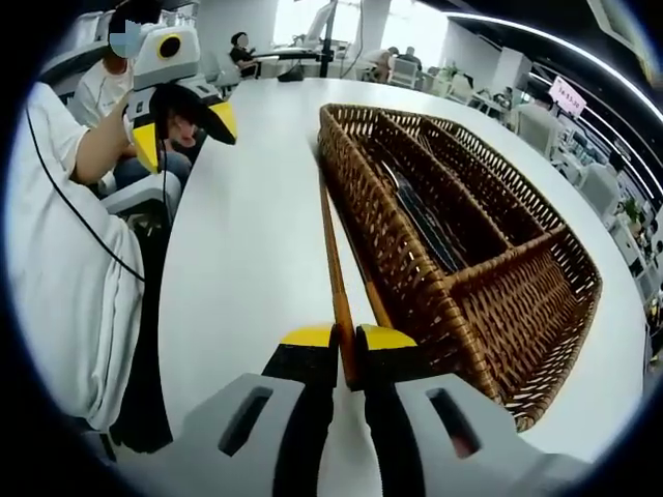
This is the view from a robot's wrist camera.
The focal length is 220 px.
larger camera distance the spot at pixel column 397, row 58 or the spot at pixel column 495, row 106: The spot at pixel column 397, row 58
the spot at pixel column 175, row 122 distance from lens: 175 millimetres
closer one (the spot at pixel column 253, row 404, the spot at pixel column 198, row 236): The spot at pixel column 253, row 404
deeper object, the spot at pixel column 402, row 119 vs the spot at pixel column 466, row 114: The spot at pixel column 466, row 114
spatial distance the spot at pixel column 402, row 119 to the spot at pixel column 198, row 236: 297 millimetres
